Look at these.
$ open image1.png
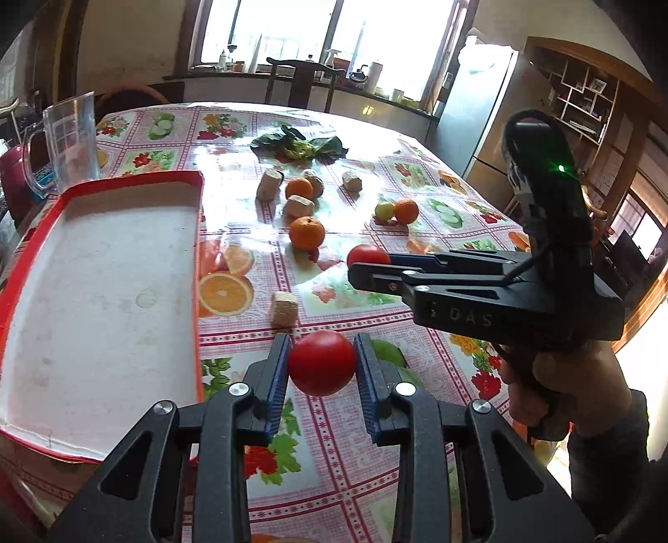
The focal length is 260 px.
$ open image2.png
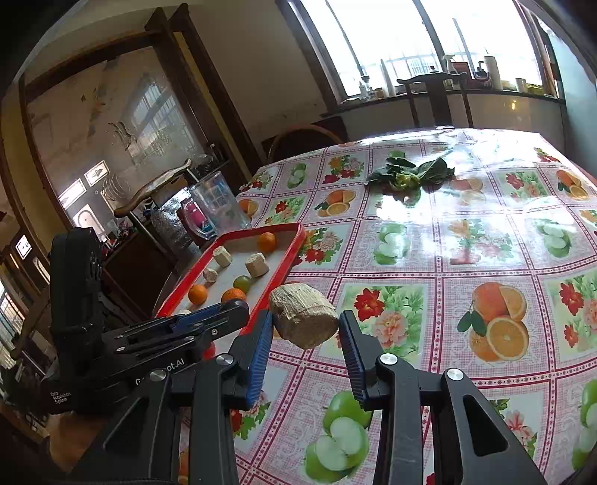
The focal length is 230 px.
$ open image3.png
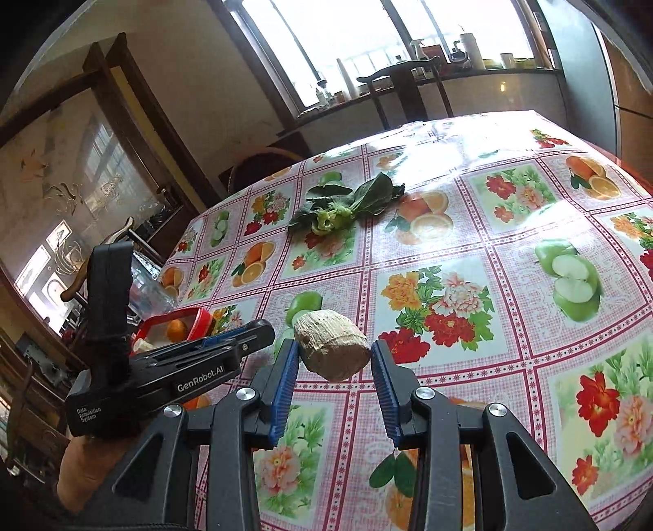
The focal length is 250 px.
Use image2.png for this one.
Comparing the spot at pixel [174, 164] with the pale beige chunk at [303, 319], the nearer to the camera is the pale beige chunk at [303, 319].
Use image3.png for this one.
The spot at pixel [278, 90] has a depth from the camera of 1237 millimetres.
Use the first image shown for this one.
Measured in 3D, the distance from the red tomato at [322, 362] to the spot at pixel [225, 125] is 489 millimetres.
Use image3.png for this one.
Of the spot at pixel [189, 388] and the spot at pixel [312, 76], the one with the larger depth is the spot at pixel [312, 76].
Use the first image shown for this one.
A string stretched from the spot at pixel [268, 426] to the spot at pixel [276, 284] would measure 154 millimetres.
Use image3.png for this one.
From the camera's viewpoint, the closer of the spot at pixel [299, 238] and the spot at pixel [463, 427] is the spot at pixel [463, 427].
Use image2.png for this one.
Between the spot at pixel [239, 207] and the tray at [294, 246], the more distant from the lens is the spot at pixel [239, 207].
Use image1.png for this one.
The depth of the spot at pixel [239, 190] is 309 millimetres.
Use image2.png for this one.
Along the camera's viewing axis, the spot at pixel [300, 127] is 1648 millimetres out.
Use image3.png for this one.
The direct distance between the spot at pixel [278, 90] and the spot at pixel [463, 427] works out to 1770 millimetres.
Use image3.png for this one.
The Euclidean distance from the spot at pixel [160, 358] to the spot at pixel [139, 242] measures 933 millimetres.
